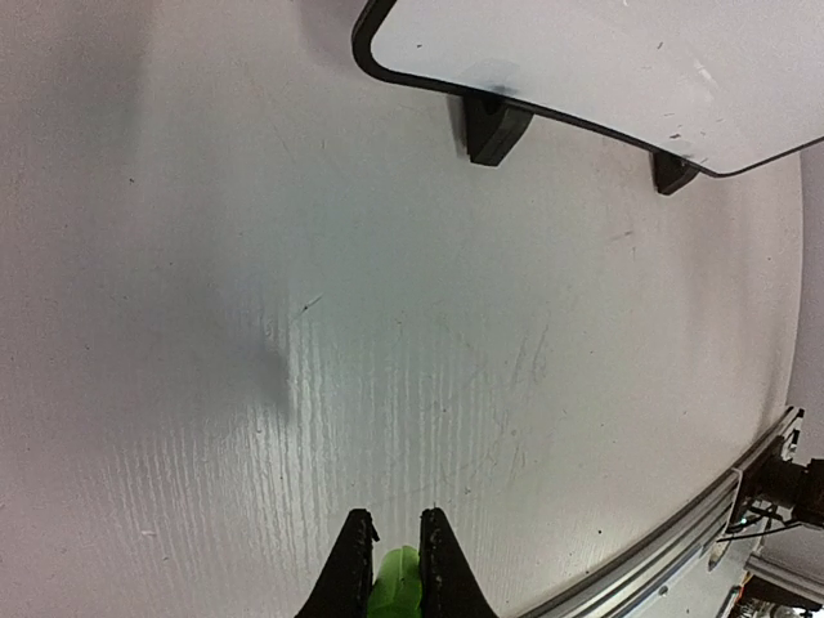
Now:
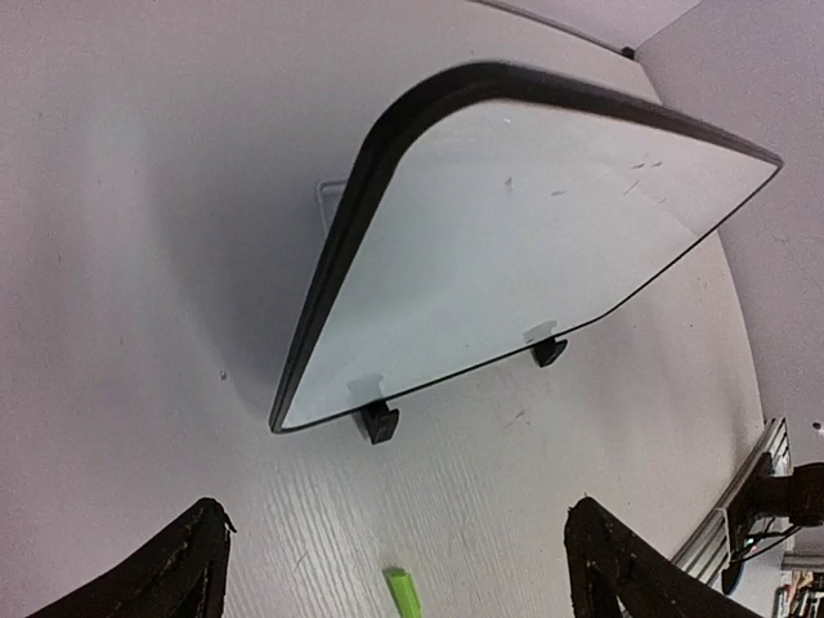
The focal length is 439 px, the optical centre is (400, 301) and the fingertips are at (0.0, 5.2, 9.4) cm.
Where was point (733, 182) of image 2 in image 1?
out of view
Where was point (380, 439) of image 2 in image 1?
[485, 158]
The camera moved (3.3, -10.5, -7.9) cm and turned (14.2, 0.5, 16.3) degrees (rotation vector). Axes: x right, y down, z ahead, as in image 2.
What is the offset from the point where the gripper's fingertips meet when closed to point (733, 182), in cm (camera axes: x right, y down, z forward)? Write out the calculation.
Same point in image 1: out of view, so can't triangulate
Depth ≈ 16.9 cm
Right of the camera ≈ 16.5 cm
Down from the camera ≈ -5.9 cm
From the fingertips = (right, down, depth) - fingertips = (16.5, -5.9, 16.9) - (0.0, 5.2, 9.4) = (16.5, -11.1, 7.5) cm
Would closing now pinch that exact spot? no
